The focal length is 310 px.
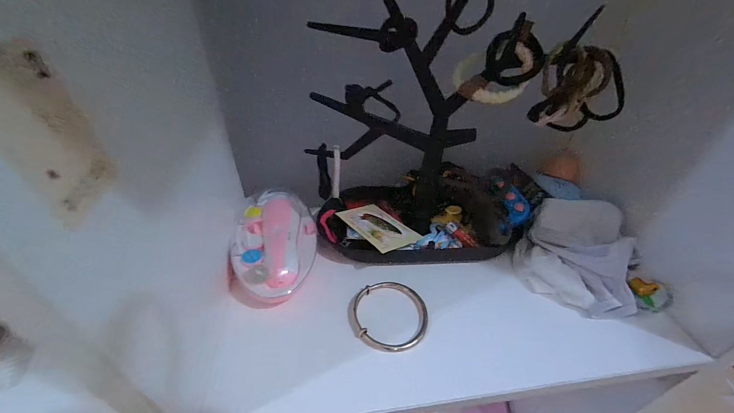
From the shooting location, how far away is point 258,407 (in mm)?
238

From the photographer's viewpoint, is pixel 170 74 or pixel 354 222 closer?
pixel 170 74

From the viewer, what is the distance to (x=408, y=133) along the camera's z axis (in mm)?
290

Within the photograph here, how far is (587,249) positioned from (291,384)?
30.2 centimetres

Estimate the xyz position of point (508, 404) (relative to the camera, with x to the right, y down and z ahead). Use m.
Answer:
(0.261, 0.366, 0.570)

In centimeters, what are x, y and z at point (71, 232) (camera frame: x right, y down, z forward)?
(-11.3, 1.0, 11.9)

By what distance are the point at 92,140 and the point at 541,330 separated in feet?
1.168

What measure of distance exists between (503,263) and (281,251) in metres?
0.229

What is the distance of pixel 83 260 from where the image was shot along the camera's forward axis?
0.126 metres

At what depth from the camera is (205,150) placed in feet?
0.883

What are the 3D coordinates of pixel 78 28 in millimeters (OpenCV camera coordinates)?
(-132, -81, 141)

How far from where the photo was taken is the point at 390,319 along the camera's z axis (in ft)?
0.919

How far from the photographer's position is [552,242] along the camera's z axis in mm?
317

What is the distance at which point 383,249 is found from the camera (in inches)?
11.44

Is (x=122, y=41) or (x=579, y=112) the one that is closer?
(x=122, y=41)

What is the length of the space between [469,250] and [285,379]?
218 mm

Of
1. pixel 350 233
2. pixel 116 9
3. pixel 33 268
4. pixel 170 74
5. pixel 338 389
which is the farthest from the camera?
pixel 350 233

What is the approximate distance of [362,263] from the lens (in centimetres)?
32.9

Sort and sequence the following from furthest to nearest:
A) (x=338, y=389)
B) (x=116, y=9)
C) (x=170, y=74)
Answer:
(x=338, y=389) > (x=170, y=74) > (x=116, y=9)

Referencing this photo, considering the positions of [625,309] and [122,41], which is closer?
[122,41]

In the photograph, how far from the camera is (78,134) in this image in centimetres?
12.4

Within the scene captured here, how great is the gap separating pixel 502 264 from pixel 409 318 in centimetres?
12.3

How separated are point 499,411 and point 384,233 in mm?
491
